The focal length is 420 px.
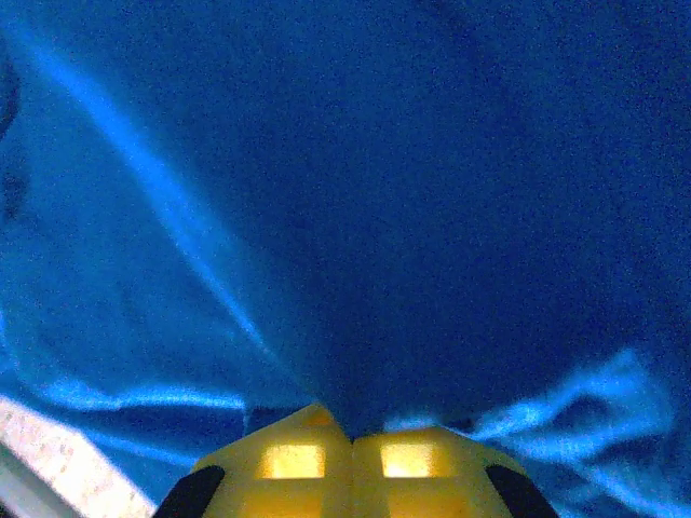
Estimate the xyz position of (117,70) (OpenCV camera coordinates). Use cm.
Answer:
(-5.7, -4.8, 10.4)

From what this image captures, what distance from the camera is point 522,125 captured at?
0.08 m

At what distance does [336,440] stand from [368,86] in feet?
0.23

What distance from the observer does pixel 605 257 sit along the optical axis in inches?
3.28

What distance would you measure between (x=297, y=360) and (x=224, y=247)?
1.30 inches

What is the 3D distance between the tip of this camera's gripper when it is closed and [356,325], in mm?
21

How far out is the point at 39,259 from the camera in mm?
125

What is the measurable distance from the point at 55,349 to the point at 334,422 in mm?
94

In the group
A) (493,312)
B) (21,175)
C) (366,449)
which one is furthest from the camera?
(21,175)

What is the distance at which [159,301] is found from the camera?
114 mm

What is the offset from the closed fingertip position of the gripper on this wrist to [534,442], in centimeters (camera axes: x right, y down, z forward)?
(4.2, 0.7, 0.3)

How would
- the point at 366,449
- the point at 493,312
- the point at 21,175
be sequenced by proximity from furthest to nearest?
1. the point at 21,175
2. the point at 493,312
3. the point at 366,449

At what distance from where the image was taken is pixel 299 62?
0.09 m

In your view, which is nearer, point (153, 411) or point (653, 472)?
point (653, 472)

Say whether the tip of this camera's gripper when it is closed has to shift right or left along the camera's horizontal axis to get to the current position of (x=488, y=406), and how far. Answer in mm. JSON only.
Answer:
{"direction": "right", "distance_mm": 29}

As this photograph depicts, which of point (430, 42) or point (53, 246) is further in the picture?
point (53, 246)

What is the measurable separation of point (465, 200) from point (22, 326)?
13.2 cm

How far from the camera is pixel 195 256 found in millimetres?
108

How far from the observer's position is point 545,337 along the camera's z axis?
8.6cm

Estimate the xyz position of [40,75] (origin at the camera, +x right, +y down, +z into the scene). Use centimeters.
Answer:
(-8.1, -5.0, 11.0)

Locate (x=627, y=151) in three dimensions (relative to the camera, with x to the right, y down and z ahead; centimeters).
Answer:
(5.2, -2.1, 7.8)

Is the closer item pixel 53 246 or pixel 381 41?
pixel 381 41

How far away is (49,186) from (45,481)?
160 millimetres

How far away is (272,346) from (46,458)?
165mm

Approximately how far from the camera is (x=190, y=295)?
0.11 meters

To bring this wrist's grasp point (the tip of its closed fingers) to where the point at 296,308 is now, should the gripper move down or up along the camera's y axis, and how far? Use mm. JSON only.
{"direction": "up", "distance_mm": 24}

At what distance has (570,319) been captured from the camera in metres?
0.09
